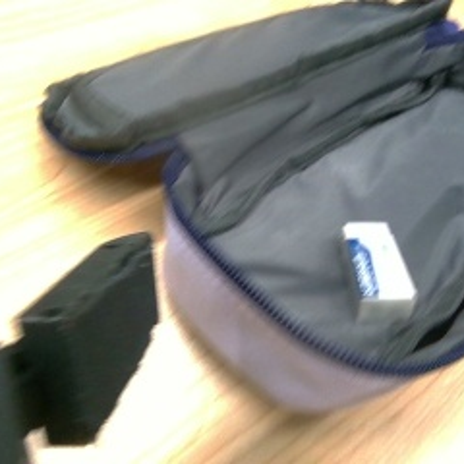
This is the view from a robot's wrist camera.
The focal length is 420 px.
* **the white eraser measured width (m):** 0.019
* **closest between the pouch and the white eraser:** white eraser
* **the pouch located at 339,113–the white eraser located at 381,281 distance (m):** 0.105
